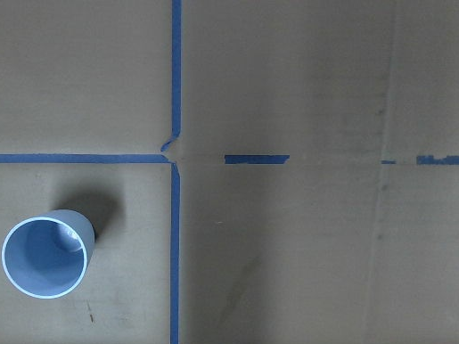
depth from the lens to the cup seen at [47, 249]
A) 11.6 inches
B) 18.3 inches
B
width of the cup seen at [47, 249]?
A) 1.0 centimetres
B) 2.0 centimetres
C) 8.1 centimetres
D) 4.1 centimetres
C
